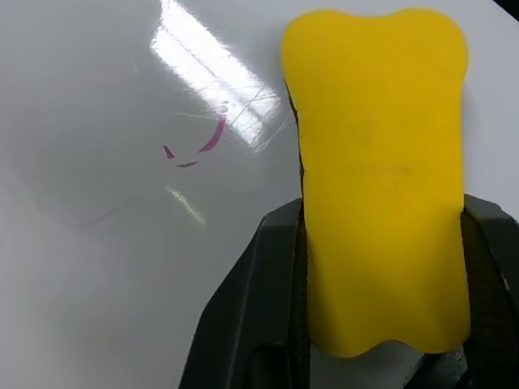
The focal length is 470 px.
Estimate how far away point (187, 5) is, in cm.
12.0
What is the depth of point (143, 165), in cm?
11.2
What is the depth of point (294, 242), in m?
0.078
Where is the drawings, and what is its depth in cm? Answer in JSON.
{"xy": [218, 131], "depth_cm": 11.4}
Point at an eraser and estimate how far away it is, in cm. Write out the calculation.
Position in the image: (378, 232)
Endpoints: (372, 16), (389, 339)
Size in the image = sqrt((389 - 372)**2 + (339 - 16)**2) = 323 px
Physical size ~ 6.5 cm
Depth = focal length * physical size / size in the image = 470 * 6.5 / 323 = 9.5 cm
